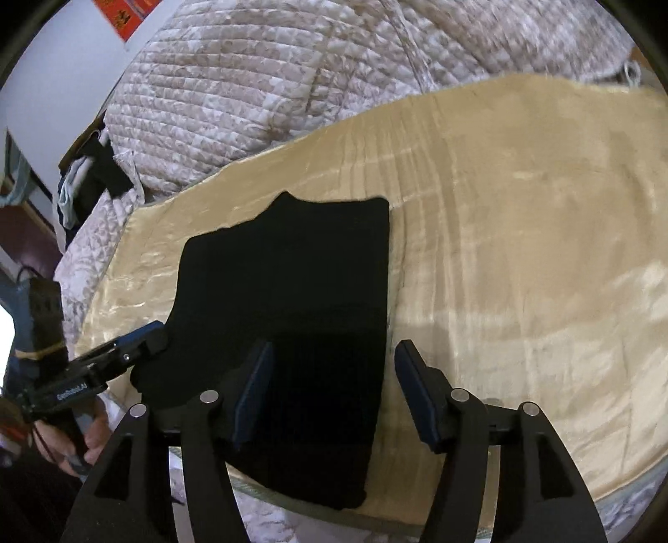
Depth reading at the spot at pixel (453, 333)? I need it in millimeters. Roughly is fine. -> ~113 millimeters
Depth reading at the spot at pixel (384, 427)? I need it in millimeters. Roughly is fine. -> ~102 millimeters
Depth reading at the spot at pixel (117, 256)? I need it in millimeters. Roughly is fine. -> ~483 millimeters
